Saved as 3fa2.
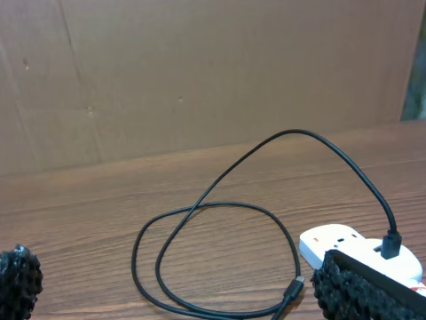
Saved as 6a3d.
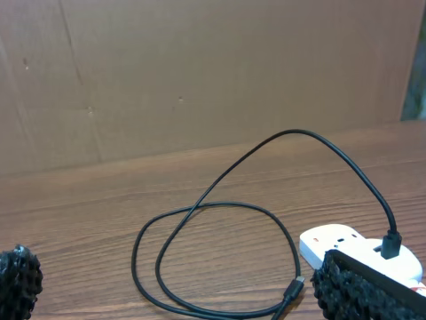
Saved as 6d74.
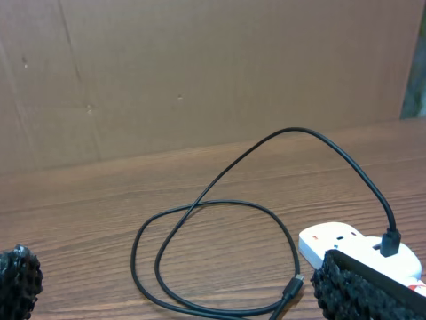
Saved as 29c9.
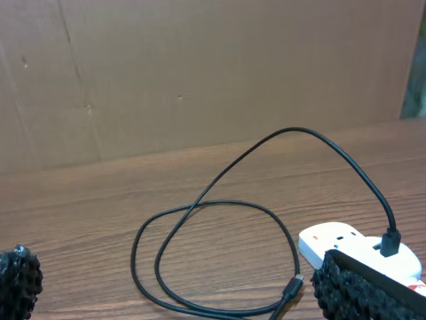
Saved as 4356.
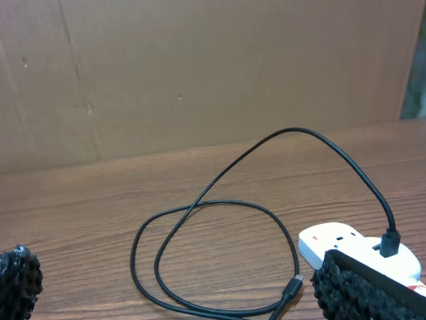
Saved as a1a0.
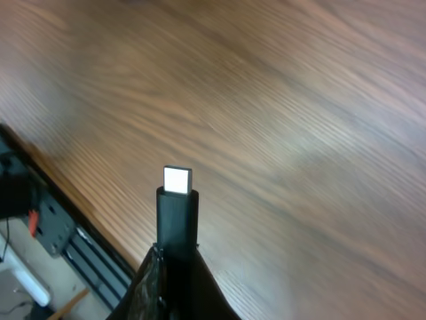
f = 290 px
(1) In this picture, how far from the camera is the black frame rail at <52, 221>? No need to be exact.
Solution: 37 cm
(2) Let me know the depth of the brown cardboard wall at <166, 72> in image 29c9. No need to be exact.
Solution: 57 cm
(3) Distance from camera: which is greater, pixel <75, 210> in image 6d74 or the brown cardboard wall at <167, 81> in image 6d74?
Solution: the brown cardboard wall at <167, 81> in image 6d74
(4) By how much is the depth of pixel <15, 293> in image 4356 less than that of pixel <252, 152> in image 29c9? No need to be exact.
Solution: 51 cm
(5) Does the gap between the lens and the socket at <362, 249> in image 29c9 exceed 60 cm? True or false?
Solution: false
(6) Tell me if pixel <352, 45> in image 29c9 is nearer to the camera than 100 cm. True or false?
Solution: true
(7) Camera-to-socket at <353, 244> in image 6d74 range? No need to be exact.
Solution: 28 cm
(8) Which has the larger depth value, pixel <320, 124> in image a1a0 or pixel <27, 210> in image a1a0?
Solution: pixel <27, 210> in image a1a0
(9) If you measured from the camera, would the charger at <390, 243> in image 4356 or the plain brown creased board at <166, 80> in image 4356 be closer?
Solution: the charger
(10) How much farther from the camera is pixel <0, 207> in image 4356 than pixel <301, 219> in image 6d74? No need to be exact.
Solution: 8 cm
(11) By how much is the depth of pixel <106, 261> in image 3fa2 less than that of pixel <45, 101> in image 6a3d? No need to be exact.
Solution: 20 cm
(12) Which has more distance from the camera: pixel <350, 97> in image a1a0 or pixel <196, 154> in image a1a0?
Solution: pixel <196, 154> in image a1a0
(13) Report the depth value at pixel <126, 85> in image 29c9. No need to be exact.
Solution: 57 cm
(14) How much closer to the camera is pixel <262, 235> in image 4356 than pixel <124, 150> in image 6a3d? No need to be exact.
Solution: 25 cm
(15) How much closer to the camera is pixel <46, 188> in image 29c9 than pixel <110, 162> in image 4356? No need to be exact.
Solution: 8 cm
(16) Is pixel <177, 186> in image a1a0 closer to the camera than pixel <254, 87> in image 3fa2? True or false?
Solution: true
